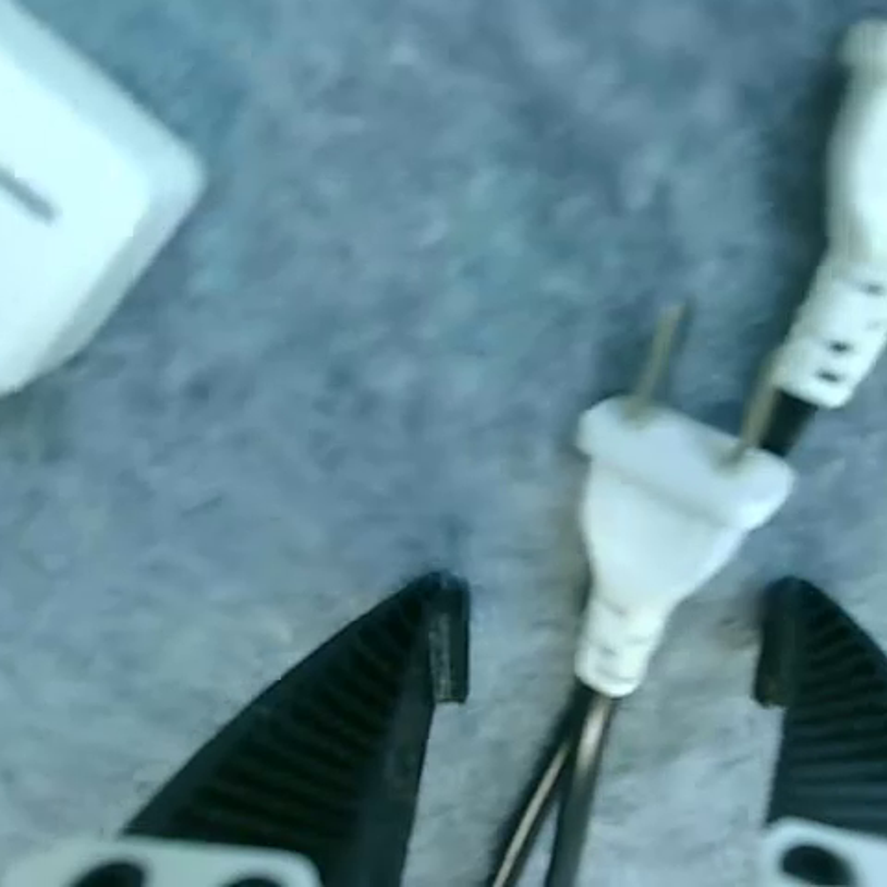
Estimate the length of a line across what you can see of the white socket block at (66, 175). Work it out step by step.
Physical span ≈ 3.3 cm
Endpoints: (66, 45), (66, 359)
Span in the image = 359 - 45 = 314 px
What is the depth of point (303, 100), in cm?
8.9
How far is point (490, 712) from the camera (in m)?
0.124
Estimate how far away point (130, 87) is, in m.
0.088
